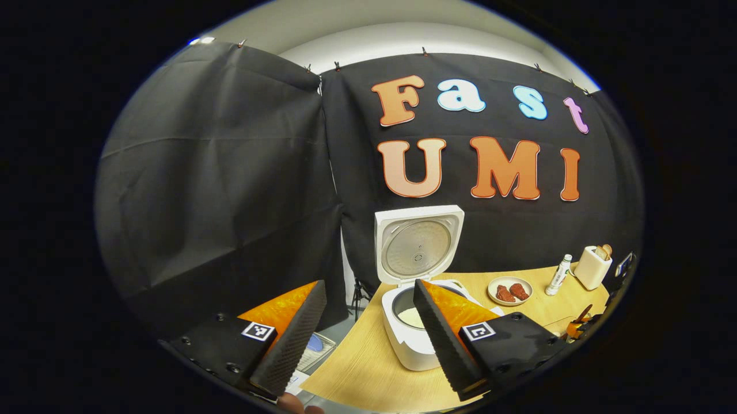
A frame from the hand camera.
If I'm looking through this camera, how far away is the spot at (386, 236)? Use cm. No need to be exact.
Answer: 42
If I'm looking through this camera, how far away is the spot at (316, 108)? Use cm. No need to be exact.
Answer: 88
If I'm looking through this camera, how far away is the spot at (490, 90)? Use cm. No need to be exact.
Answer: 57
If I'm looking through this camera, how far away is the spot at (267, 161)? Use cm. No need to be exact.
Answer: 61
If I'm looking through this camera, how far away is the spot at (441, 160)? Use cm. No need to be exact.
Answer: 78
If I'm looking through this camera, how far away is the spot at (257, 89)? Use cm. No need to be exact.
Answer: 51
